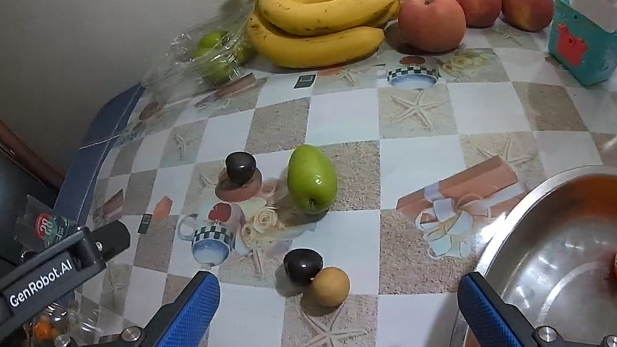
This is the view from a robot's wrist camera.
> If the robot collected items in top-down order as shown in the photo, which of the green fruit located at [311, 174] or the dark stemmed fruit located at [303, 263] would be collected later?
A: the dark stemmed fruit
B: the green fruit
A: the dark stemmed fruit
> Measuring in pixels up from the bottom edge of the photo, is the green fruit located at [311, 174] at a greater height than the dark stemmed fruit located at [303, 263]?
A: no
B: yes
B: yes
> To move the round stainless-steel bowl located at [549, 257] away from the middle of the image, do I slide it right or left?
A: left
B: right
B: right
